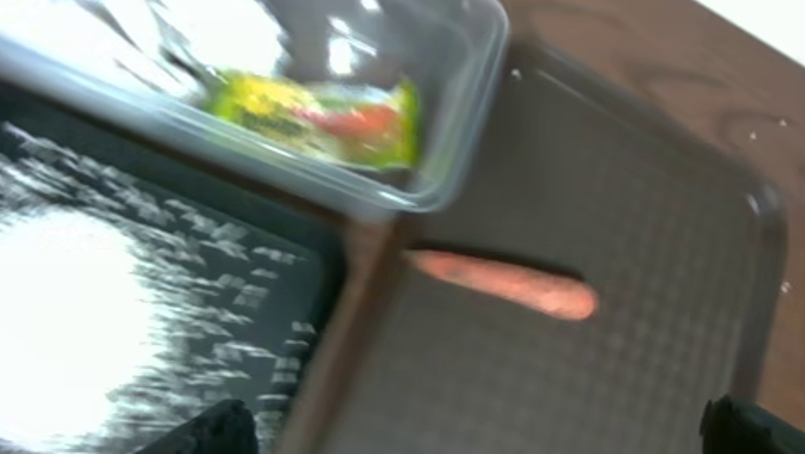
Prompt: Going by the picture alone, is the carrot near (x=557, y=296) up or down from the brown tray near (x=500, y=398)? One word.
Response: Up.

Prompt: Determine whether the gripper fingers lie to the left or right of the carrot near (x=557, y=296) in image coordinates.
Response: Left.

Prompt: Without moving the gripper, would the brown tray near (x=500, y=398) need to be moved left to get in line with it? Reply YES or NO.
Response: YES.

